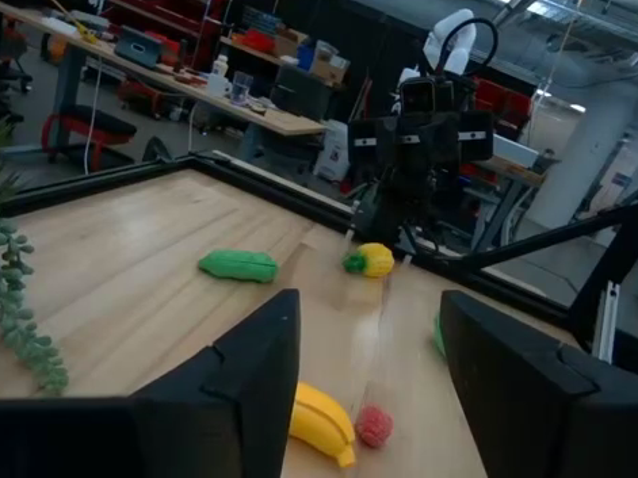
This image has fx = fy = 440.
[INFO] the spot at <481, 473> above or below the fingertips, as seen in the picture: below
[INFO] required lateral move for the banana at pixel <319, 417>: left
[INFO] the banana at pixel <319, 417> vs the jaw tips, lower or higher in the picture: lower
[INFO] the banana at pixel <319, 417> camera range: 30.6 centimetres
